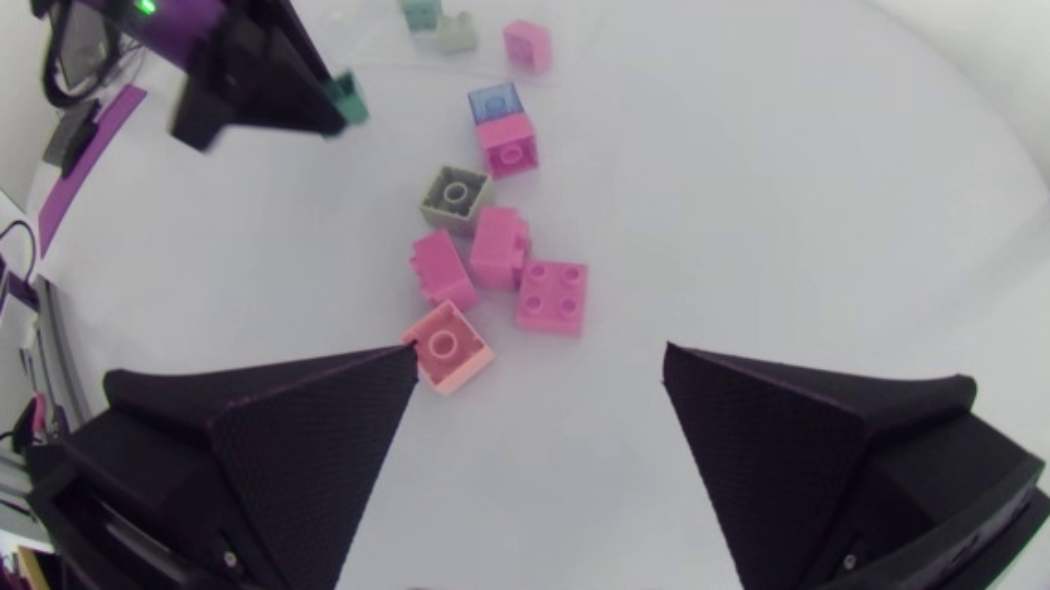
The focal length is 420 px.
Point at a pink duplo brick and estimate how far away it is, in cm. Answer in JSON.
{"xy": [445, 285], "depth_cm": 18.8}
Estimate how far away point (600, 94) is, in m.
0.286
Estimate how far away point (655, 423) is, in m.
0.179
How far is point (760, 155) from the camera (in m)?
0.252
